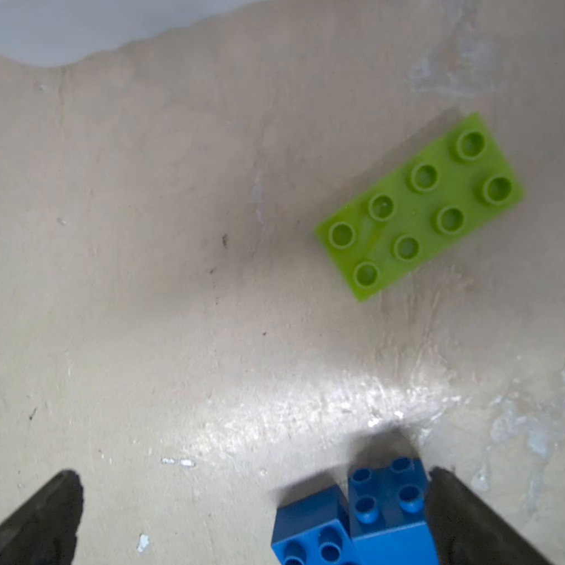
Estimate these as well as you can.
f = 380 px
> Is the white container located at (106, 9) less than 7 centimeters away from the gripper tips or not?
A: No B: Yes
A
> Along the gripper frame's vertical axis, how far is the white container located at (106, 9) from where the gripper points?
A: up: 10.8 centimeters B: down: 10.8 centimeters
A
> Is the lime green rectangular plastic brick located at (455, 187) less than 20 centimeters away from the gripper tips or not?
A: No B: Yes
B
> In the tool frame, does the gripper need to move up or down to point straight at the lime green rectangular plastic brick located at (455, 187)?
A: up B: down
A
